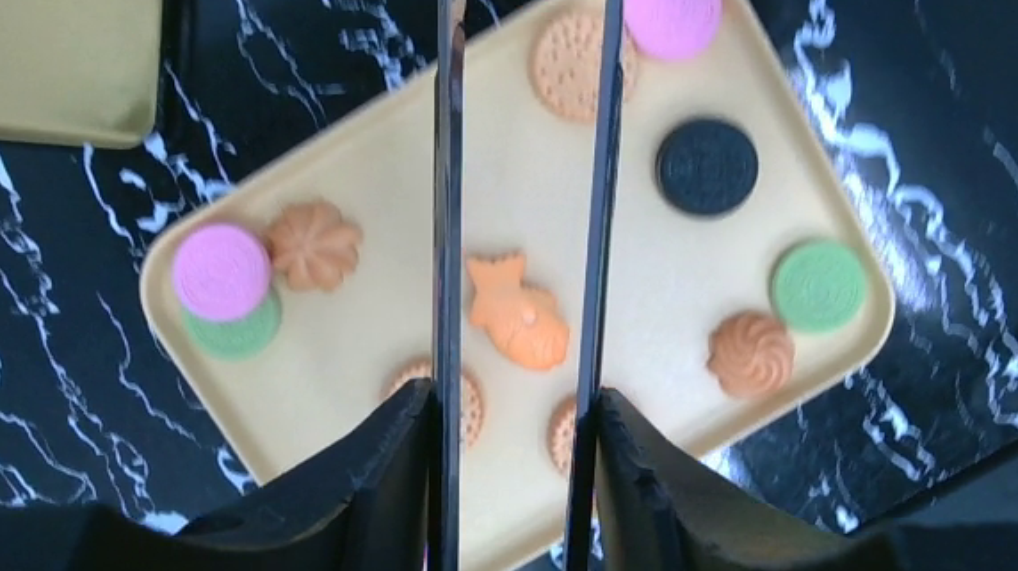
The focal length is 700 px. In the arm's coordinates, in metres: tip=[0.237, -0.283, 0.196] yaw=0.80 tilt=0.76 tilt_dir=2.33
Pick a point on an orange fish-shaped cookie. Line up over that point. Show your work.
Orange fish-shaped cookie: at (517, 313)
Where the gripper would land: (504, 314)
Offset right in the image ≈ 0.006 m
Offset up in the image ≈ 0.000 m
Image right, in the arm's axes = (cos(yaw), sin(yaw)) = (cos(0.80), sin(0.80)) = (0.697, 0.717)
Image up, in the arm's axes = (-sin(yaw), cos(yaw)) = (-0.717, 0.697)
Move = offset right × image right + offset up × image up = 0.006 × (0.697, 0.717) + 0.000 × (-0.717, 0.697) = (0.004, 0.004) m
Goal = tip + move = (0.237, -0.283) + (0.004, 0.004) = (0.241, -0.279) m
Length of the move = √(0.004² + 0.004²) = 0.006 m
Lined up already (within 0.02 m)? 0.006 < 0.02, so yes
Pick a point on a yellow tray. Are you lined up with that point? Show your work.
Yellow tray: at (684, 273)
Where the gripper would land: (504, 314)
Offset right in the image ≈ 0.087 m
Offset up in the image ≈ 0.019 m
Image right, in the arm's axes = (cos(yaw), sin(yaw)) = (cos(0.80), sin(0.80)) = (0.697, 0.717)
Image up, in the arm's axes = (-sin(yaw), cos(yaw)) = (-0.717, 0.697)
Move = offset right × image right + offset up × image up = 0.087 × (0.697, 0.717) + 0.019 × (-0.717, 0.697) = (0.047, 0.076) m
Goal = tip + move = (0.237, -0.283) + (0.047, 0.076) = (0.284, -0.207) m
Length of the move = √(0.047² + 0.076²) = 0.089 m
Lined up (within 0.02 m)? 0.089 ≥ 0.02, so no
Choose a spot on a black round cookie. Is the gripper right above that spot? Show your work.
Black round cookie: at (707, 160)
Where the gripper would land: (504, 314)
Offset right in the image ≈ 0.092 m
Offset up in the image ≈ 0.071 m
Image right, in the arm's axes = (cos(yaw), sin(yaw)) = (cos(0.80), sin(0.80)) = (0.697, 0.717)
Image up, in the arm's axes = (-sin(yaw), cos(yaw)) = (-0.717, 0.697)
Move = offset right × image right + offset up × image up = 0.092 × (0.697, 0.717) + 0.071 × (-0.717, 0.697) = (0.013, 0.115) m
Goal = tip + move = (0.237, -0.283) + (0.013, 0.115) = (0.250, -0.168) m
Length of the move = √(0.013² + 0.115²) = 0.116 m
Lined up (within 0.02 m)? 0.116 ≥ 0.02, so no
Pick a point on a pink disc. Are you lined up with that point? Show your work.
Pink disc: at (671, 6)
Where the gripper would land: (504, 314)
Offset right in the image ≈ 0.074 m
Offset up in the image ≈ 0.139 m
Image right, in the arm's axes = (cos(yaw), sin(yaw)) = (cos(0.80), sin(0.80)) = (0.697, 0.717)
Image up, in the arm's axes = (-sin(yaw), cos(yaw)) = (-0.717, 0.697)
Move = offset right × image right + offset up × image up = 0.074 × (0.697, 0.717) + 0.139 × (-0.717, 0.697) = (-0.048, 0.150) m
Goal = tip + move = (0.237, -0.283) + (-0.048, 0.150) = (0.189, -0.133) m
Length of the move = √((-0.048)² + 0.150²) = 0.157 m
Lined up (within 0.02 m)? 0.157 ≥ 0.02, so no
